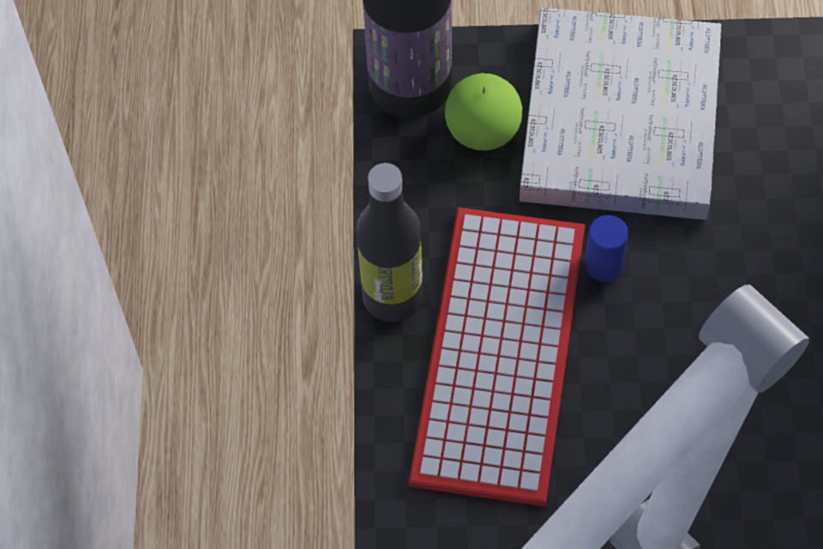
What depth does the camera see the bottle at 389,249 at?
Looking through the camera, the bottle at 389,249 is about 5.7 feet away.
Camera-to-keyboard at 498,358 range?
In this image, the depth of the keyboard at 498,358 is roughly 6.0 feet.
Could you estimate how far the box at 622,113 is from the camera?
The box at 622,113 sits 6.4 feet from the camera.
